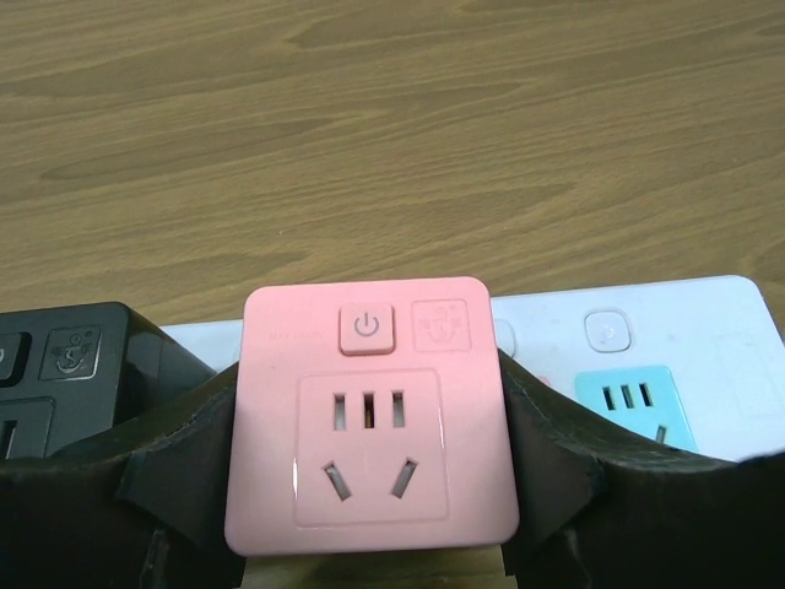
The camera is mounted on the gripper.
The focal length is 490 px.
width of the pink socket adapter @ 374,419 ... 59 mm
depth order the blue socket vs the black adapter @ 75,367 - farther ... the blue socket
